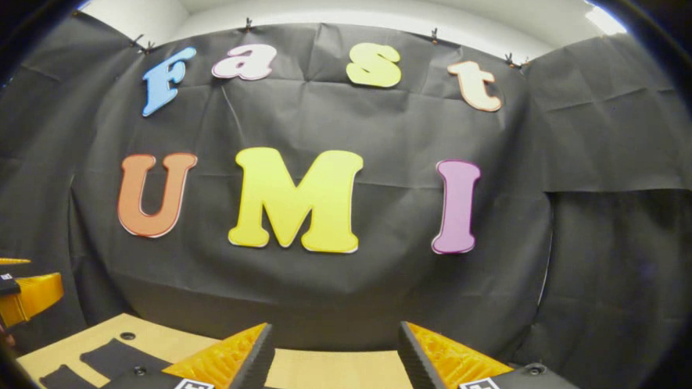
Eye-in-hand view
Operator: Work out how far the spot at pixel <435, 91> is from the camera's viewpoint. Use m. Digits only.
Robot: 0.801
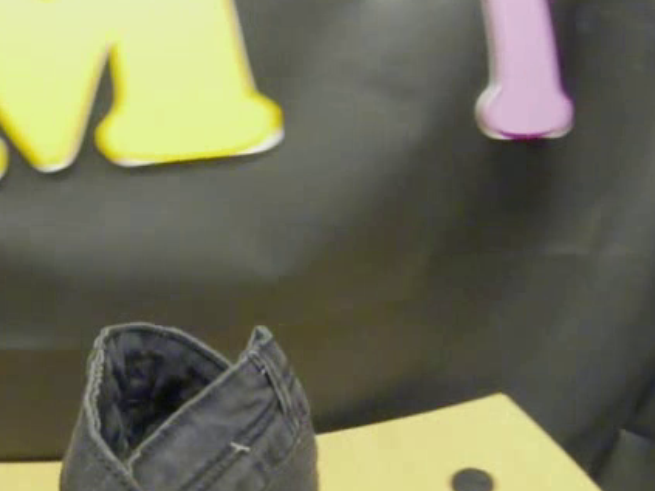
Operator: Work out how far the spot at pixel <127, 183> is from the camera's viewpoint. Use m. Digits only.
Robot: 0.389
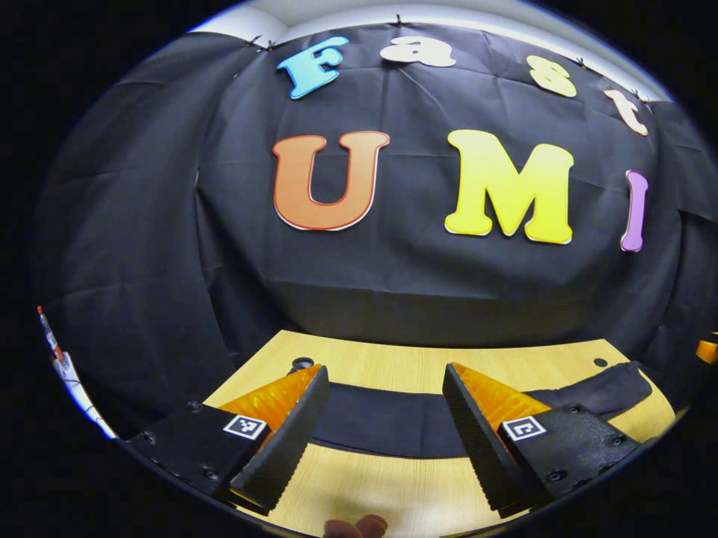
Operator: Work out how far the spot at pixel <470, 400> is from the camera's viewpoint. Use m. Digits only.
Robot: 0.087
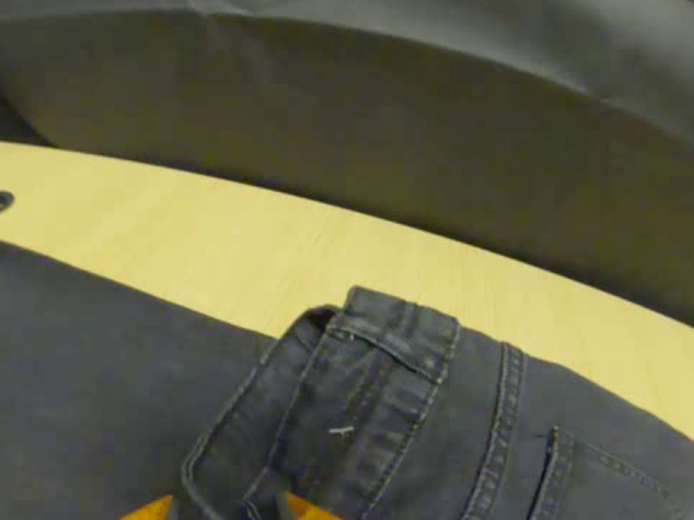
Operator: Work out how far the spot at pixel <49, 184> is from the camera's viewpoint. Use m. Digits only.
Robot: 0.373
